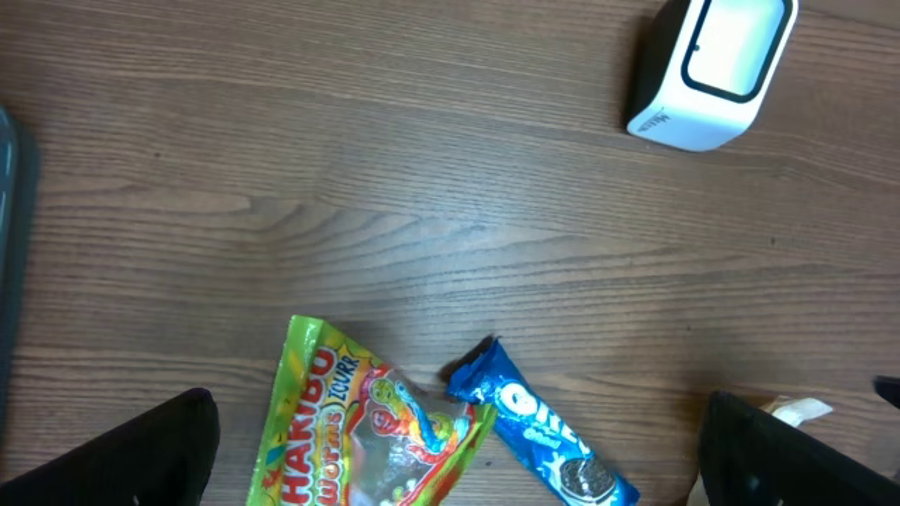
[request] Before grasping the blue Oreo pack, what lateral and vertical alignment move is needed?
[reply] Right 0.077 m, down 0.217 m
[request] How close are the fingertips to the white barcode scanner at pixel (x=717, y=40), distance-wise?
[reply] 0.377 m
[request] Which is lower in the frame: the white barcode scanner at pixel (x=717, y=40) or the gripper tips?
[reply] The gripper tips
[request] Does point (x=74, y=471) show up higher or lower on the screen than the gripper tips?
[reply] Lower
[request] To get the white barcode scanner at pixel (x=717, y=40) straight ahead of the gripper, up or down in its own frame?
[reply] Up
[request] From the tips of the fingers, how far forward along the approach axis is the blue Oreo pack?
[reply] 0.178 m
